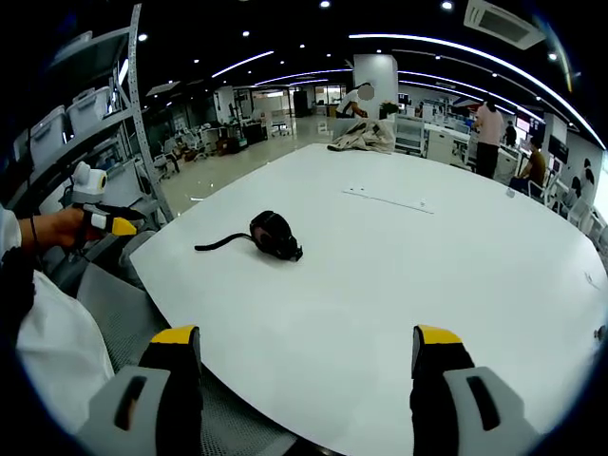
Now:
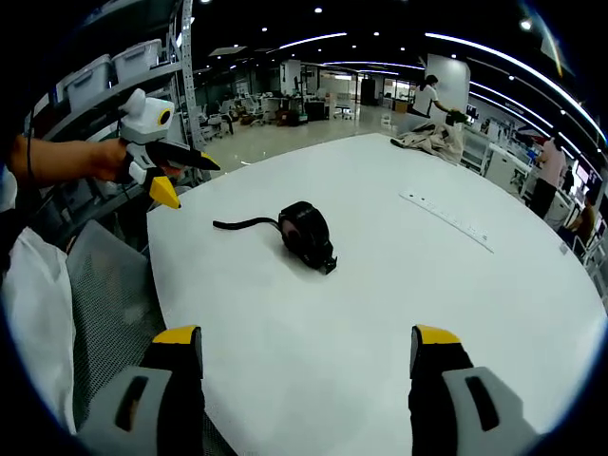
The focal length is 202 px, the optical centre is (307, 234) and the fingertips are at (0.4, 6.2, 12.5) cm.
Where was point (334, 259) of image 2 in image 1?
[300, 248]
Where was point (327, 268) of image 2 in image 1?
[296, 257]
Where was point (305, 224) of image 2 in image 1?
[272, 226]
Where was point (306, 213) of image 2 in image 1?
[270, 218]
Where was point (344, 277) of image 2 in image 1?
[313, 264]
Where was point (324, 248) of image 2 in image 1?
[290, 241]
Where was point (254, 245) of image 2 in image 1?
[233, 257]
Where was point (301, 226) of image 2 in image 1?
[269, 229]
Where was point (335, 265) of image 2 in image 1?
[302, 253]
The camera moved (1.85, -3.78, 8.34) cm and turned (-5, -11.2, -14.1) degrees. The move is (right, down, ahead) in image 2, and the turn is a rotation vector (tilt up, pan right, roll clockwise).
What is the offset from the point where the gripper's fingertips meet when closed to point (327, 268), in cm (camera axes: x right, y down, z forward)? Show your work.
In image 1: (296, 257)
Lens distortion: small
Corrected for the turn = (296, 257) rotated by (5, 11.2, 14.1) degrees = (332, 241)
Parallax in y = 241 − 268 = -27 px
Pixels from centre = 241 − 234 = 7 px
Depth = (focal length × move down − pixels from centre × move ahead) / parallax = (202 × (-3.78) − 7 × 8.34) / (-27) = (-763.56 − 58.38) / (-27) = -821.94 / (-27) = 30.4 cm
Right of the camera = (x − centre x) × depth / focal length = (327 − 307) × 30.4 / 202 = 3.0 cm
Down from the camera = (y − centre y) × depth / focal length = (268 − 234) × 30.4 / 202 = 5.1 cm
From the fingertips = (right, down, depth) − fingertips = (3.0, 5.1, 30.4) − (0.4, 6.2, 12.5) = (2.6, -1.1, 17.9) cm
Between the fingers? no
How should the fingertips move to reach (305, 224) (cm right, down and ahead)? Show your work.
In image 1: (272, 226)
Lens distortion: small
Corrected for the turn = (272, 226) rotated by (5, 11.2, 14.1) degrees = (316, 205)
Parallax in y = 205 − 224 = -19 px
Pixels from centre = 205 − 234 = -29 px
Depth = (focal length × move down − pixels from centre × move ahead) / parallax = (202 × (-3.78) − (-29) × 8.34) / (-19) = (-763.56 − (-241.86)) / (-19) = -521.7 / (-19) = 27.5 cm
Right of the camera = (x − centre x) × depth / focal length = (305 − 307) × 27.5 / 202 = -0.3 cm
Down from the camera = (y − centre y) × depth / focal length = (224 − 234) × 27.5 / 202 = -1.4 cm
From the fingertips = (right, down, depth) − fingertips = (-0.3, -1.4, 27.5) − (0.4, 6.2, 12.5) = (-0.7, -7.6, 15.0) cm
Between the fingers? no
